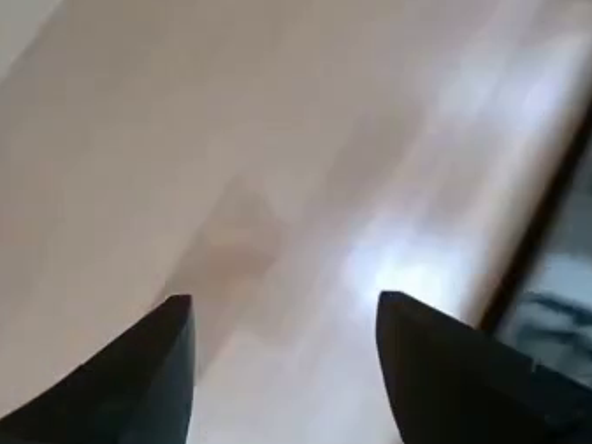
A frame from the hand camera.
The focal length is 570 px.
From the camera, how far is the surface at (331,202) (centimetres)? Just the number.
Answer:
28.2
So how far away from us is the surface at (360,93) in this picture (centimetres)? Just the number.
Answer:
27.9
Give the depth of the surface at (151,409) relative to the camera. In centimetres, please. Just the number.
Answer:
6.9
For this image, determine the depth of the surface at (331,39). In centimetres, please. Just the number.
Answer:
25.5
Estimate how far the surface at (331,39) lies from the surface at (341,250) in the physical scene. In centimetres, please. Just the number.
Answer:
10.4
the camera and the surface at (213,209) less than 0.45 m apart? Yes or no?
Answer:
yes
